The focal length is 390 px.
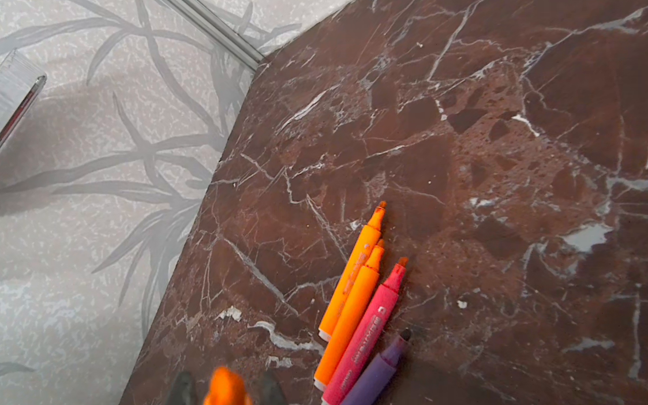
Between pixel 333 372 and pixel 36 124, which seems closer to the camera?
pixel 333 372

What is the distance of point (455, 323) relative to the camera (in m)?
0.30

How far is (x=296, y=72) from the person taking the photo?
2.115 ft

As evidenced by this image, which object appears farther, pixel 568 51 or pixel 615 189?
pixel 568 51

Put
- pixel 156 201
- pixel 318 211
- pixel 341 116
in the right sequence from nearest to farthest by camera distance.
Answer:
1. pixel 318 211
2. pixel 341 116
3. pixel 156 201

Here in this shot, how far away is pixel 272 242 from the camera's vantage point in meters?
0.48

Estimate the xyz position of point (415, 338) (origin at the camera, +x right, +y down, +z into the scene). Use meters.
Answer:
(0.059, 0.089, 0.311)

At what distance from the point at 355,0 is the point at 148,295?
1.905 feet

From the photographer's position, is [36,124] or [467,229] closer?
[467,229]

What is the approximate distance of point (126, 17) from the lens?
65.1 centimetres

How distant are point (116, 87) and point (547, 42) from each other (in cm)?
62.0

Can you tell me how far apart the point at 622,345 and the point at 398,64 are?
30.9cm

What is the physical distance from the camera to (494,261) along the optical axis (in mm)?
300

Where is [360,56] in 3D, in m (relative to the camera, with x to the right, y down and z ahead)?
(0.043, -0.180, 0.526)

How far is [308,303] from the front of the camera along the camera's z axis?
0.39 meters

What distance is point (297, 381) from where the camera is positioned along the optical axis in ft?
1.19

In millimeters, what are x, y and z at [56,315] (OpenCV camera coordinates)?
(-430, 176, 560)

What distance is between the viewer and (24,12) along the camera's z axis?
52.8cm

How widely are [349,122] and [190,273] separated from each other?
0.33m

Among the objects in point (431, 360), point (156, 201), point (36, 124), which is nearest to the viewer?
point (431, 360)

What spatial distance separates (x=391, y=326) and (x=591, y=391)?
0.12 meters

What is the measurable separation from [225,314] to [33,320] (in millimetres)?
338

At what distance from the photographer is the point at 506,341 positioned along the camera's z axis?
27.5 centimetres
